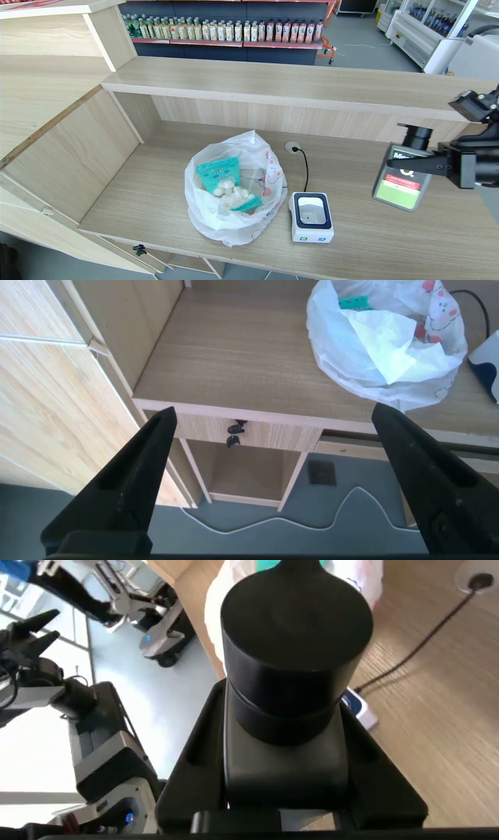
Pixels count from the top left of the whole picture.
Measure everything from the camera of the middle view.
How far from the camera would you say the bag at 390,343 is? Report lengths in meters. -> 0.351 m
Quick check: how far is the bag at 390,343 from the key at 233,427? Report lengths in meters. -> 0.266 m
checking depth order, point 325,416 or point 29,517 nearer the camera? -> Point 325,416
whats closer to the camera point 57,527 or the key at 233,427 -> Point 57,527
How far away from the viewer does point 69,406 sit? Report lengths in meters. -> 0.424 m
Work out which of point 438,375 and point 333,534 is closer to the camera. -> Point 438,375
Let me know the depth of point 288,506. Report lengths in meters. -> 1.018 m
